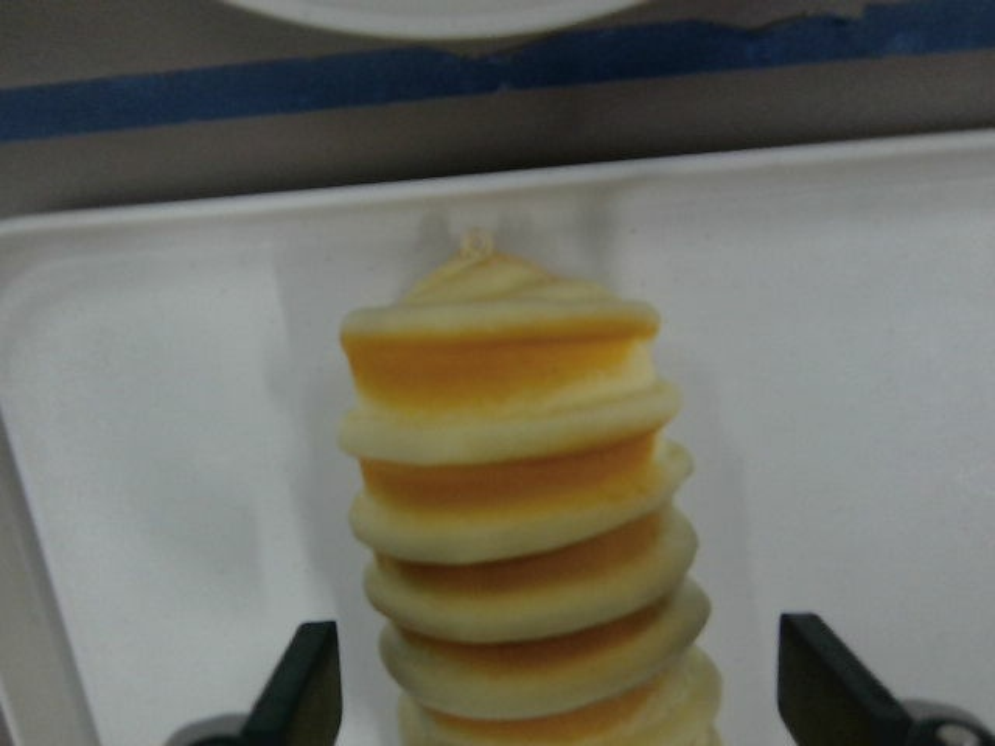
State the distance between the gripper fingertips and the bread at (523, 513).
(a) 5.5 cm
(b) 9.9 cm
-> (a)
